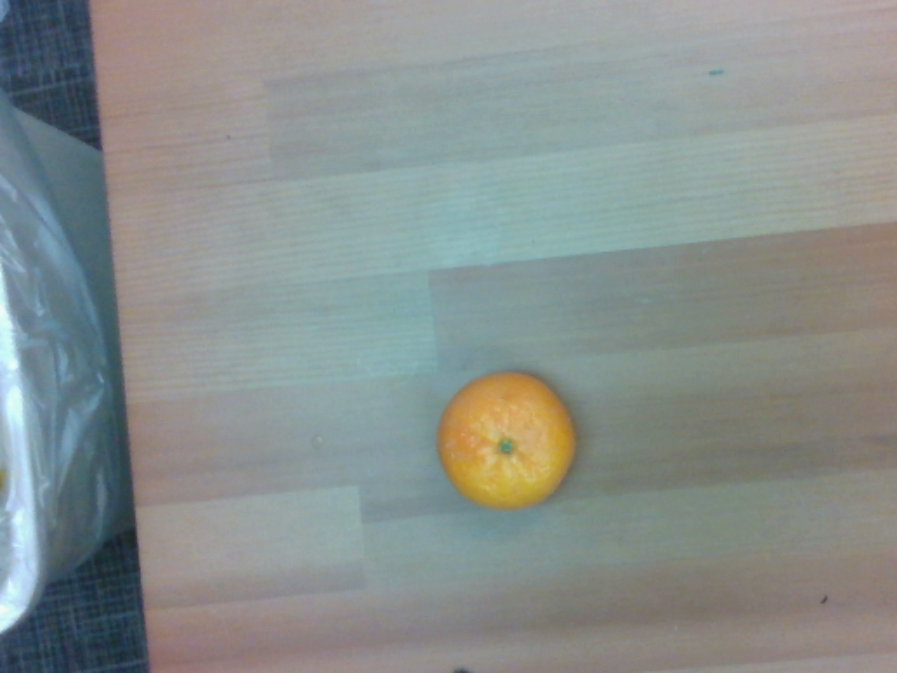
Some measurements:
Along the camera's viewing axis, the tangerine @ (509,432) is 16.0 in out.
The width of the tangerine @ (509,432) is 2.1 in.
